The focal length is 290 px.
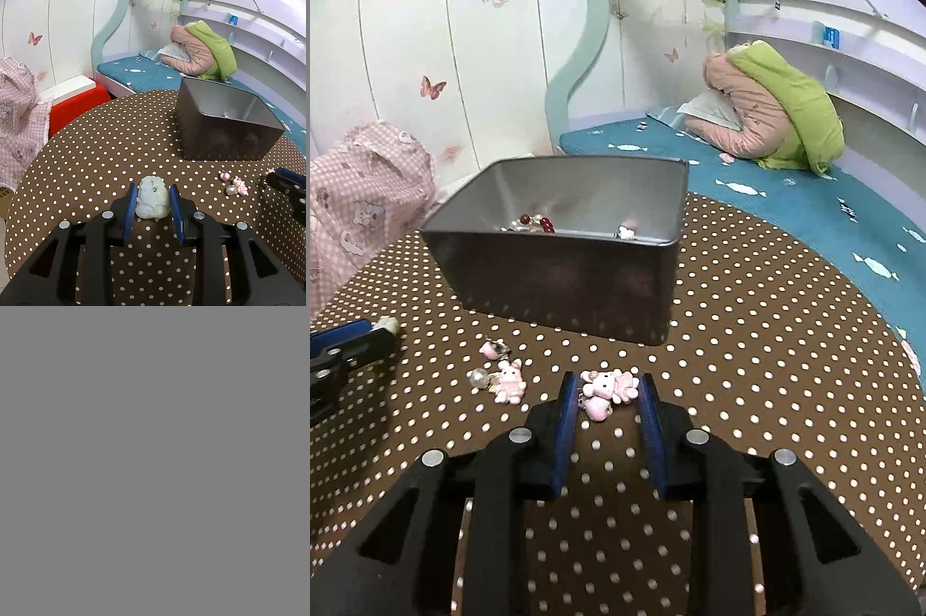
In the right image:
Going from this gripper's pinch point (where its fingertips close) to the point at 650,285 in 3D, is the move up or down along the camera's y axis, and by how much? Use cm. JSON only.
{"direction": "up", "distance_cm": 4.7}

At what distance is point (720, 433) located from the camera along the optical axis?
12.5 centimetres

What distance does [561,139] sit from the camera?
1225 mm

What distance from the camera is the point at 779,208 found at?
0.764m

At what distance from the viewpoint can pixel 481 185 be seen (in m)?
0.182

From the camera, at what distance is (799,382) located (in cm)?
13.7

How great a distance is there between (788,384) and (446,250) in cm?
20.4

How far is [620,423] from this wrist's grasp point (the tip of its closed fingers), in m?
0.019

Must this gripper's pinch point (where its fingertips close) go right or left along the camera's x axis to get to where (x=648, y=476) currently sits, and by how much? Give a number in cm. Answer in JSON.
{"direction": "right", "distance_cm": 1.8}

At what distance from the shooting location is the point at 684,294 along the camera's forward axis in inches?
7.22

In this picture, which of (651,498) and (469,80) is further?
(469,80)

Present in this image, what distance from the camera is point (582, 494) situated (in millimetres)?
111

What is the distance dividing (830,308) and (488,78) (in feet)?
4.728

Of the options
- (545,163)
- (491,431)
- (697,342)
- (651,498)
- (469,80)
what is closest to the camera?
(651,498)

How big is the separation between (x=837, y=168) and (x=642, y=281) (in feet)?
5.154

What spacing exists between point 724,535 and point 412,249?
326 millimetres

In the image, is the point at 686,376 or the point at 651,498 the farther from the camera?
the point at 686,376

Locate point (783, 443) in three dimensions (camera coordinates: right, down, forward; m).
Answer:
(0.083, 0.066, 0.117)

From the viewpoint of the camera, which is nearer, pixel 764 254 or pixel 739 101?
pixel 764 254

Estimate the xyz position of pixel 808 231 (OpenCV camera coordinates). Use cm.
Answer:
(54.4, -21.7, 68.8)

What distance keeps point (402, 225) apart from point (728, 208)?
104.9 cm

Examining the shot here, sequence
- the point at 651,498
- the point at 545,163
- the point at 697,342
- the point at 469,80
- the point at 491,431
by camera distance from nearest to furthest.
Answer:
the point at 651,498
the point at 491,431
the point at 697,342
the point at 545,163
the point at 469,80

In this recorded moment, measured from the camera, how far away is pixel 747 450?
11.8 cm

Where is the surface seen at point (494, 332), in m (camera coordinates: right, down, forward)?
(-0.078, 0.016, 0.172)

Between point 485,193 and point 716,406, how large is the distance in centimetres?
20.4

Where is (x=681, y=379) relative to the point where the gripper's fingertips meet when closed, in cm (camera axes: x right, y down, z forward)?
(3.7, 0.0, 1.7)

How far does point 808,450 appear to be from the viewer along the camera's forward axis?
4.40 inches
